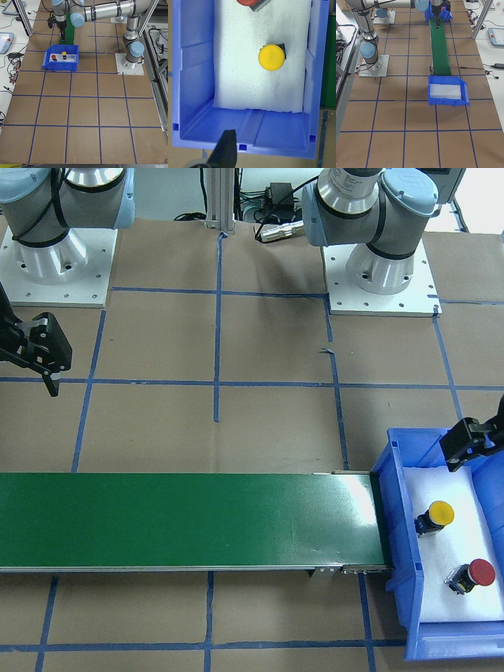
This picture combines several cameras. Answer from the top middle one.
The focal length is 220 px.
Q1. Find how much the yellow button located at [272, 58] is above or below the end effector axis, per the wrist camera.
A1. Up: 3.5 cm.

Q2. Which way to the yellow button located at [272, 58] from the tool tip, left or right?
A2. Left.

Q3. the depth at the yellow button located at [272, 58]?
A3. 31.8 cm.

